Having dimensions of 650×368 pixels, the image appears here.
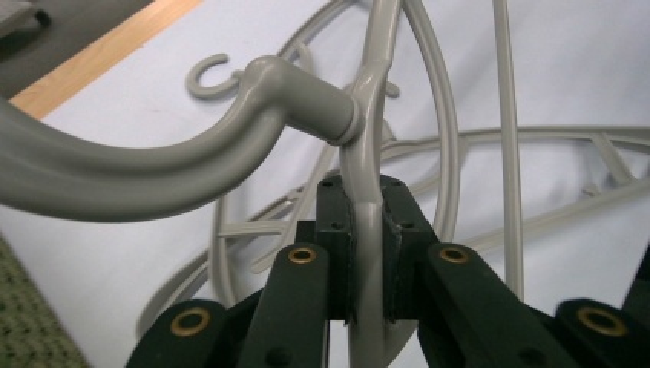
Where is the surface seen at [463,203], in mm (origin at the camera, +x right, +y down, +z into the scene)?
(106, 15, 255)

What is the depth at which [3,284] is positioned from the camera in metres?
0.230

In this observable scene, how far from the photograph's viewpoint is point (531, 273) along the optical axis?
8.88 inches

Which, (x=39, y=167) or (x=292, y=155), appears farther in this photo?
(x=292, y=155)

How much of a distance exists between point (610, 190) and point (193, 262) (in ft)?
1.015

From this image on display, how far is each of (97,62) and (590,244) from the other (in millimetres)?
531

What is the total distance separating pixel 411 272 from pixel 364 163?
0.105 feet

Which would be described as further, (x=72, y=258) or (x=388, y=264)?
(x=72, y=258)

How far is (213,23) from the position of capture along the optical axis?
0.387 m

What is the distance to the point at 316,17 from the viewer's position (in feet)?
1.177

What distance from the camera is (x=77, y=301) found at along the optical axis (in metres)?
0.248

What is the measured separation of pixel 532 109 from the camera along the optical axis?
288mm

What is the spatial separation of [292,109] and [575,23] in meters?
0.383

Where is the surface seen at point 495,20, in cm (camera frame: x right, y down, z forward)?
(17.4, -16.7, 33.7)

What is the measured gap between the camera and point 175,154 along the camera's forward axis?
0.205 feet

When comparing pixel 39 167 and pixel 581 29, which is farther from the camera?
pixel 581 29

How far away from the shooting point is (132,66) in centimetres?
36.4

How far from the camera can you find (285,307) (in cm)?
5.7

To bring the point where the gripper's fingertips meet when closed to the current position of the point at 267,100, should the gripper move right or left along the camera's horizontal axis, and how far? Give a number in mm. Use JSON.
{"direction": "left", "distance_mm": 22}

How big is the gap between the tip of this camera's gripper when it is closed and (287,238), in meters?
0.111

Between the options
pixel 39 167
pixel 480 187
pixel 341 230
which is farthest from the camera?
pixel 480 187

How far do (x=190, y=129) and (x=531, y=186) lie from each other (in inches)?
11.72

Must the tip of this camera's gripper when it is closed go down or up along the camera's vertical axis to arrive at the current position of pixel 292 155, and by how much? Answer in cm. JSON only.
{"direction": "up", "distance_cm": 3.2}

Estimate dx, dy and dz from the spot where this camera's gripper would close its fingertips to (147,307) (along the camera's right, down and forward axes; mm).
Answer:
(-125, 73, 101)

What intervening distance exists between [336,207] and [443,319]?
1.49 inches

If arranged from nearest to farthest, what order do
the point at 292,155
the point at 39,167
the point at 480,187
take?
1. the point at 39,167
2. the point at 480,187
3. the point at 292,155

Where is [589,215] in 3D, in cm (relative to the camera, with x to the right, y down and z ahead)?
(19.0, 2.3, 23.8)
